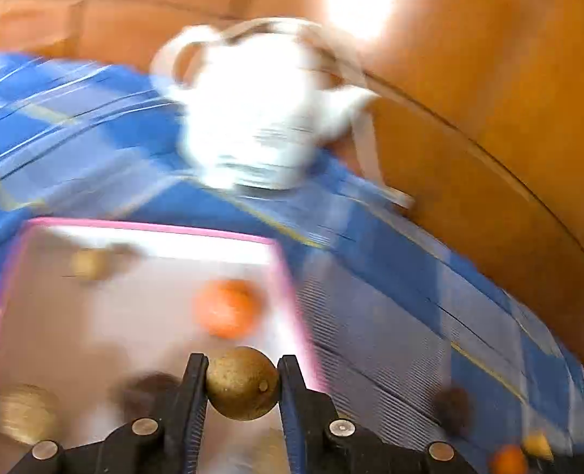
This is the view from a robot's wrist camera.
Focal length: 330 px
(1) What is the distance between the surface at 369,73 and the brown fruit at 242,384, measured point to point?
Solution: about 18.5 in
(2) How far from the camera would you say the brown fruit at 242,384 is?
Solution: about 3.9 in
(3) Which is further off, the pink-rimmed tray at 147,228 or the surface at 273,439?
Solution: the pink-rimmed tray at 147,228
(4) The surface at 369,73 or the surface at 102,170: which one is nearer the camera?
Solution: the surface at 102,170
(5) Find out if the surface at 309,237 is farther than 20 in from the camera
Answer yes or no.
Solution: no
